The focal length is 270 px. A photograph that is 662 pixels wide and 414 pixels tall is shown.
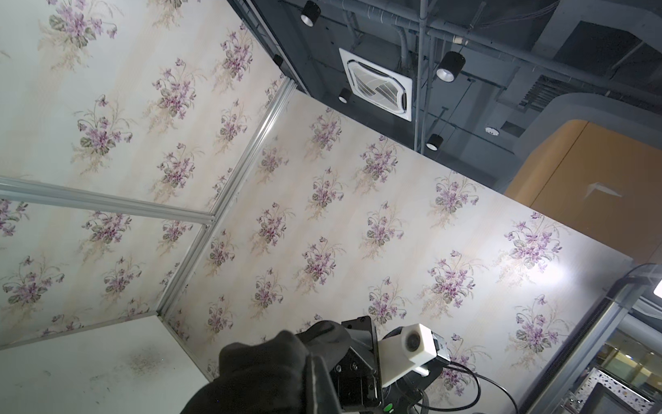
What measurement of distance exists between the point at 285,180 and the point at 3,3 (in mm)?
702

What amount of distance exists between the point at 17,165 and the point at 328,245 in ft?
2.484

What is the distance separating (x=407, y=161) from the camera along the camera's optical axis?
86.3 cm

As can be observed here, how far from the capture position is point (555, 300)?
0.710 metres

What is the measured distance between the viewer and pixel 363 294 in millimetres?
843

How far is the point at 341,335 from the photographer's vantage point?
0.314 m

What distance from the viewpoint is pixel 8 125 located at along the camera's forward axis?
0.451 m

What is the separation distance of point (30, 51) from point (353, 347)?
700 mm

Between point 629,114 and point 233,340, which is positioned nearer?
point 233,340

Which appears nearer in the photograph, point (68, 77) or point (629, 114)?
point (68, 77)

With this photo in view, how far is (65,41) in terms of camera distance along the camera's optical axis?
1.542ft

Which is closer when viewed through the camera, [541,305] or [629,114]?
[541,305]

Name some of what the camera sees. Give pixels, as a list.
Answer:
- cloth [258,395]

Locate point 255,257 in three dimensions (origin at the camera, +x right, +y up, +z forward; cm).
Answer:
(-27.4, -16.8, 94.9)

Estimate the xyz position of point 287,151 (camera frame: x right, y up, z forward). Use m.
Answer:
(-0.159, 0.185, 0.969)

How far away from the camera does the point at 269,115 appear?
97.4 cm

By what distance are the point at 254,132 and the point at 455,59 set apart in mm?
1920

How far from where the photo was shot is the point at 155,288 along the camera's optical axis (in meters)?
0.928
